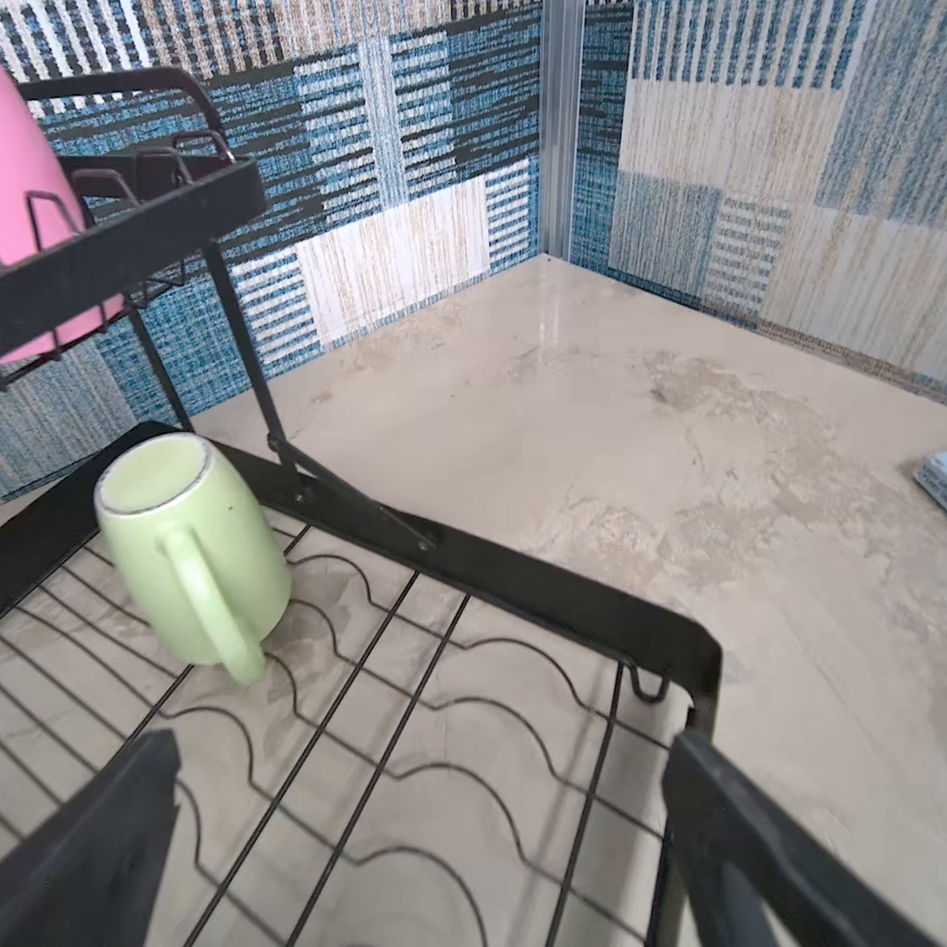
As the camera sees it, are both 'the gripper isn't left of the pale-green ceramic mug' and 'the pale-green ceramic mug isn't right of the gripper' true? yes
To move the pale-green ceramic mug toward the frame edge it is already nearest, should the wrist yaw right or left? right
